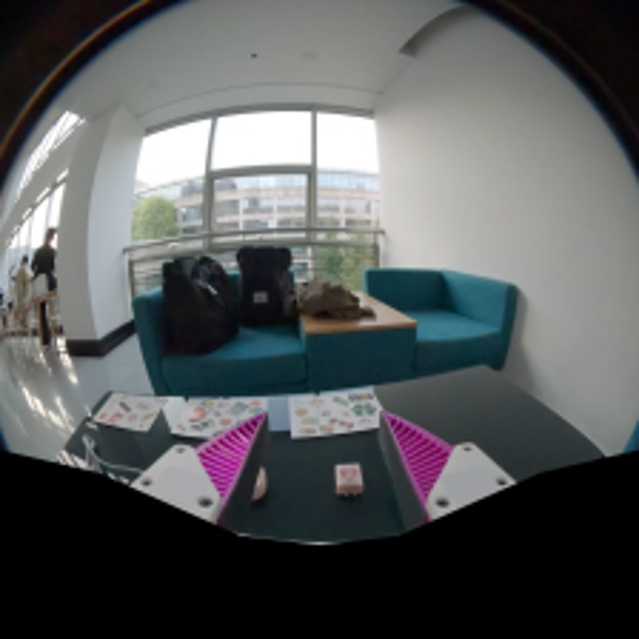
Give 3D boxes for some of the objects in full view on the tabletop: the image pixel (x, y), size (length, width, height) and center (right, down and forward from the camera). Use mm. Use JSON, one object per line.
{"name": "small pink white box", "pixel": [349, 483], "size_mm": [49, 34, 29], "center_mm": [44, 250, 325]}

